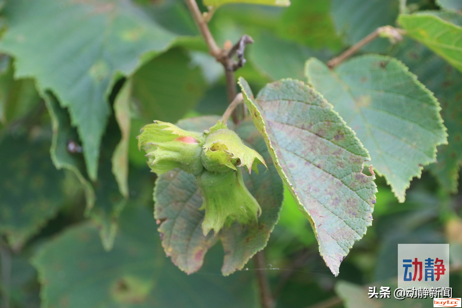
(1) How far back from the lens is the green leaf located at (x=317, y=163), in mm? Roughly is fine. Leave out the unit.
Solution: 205
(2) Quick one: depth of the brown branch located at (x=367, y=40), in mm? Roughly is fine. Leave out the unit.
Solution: 263
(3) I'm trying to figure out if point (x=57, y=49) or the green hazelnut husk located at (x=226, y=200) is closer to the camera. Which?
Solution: green hazelnut husk located at (x=226, y=200)
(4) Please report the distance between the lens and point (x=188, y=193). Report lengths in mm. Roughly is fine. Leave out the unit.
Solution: 225
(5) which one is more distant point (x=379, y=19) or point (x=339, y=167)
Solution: point (x=379, y=19)
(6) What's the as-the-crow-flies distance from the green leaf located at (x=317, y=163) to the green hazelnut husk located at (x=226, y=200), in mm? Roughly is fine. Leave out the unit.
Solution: 37
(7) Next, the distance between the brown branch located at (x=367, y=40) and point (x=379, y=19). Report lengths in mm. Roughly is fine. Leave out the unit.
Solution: 66
